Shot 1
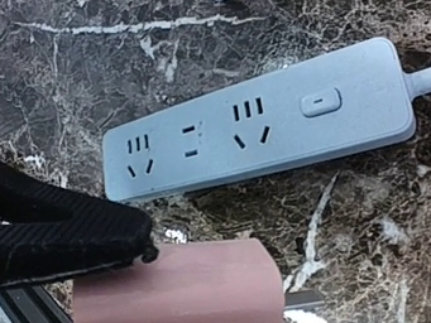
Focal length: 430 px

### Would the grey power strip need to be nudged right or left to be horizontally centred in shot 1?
left

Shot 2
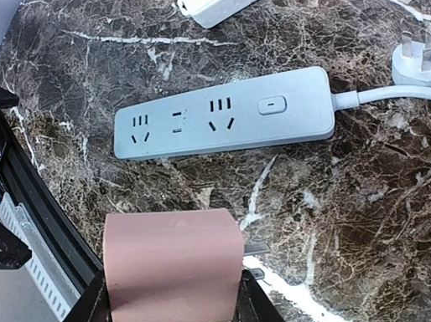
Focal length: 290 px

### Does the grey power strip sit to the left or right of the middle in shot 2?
right

